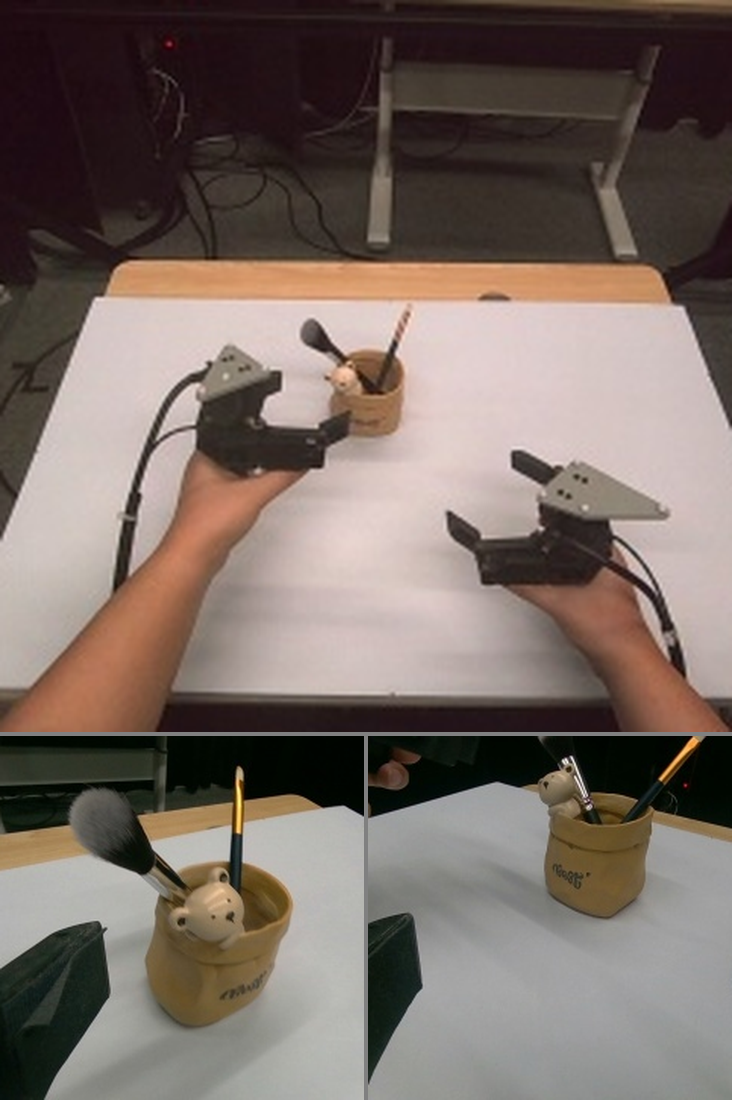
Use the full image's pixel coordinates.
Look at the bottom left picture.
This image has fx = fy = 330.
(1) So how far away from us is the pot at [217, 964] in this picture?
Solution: about 17.0 cm
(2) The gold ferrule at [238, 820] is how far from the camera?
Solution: about 20.4 cm
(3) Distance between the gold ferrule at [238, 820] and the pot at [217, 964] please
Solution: about 9.4 cm
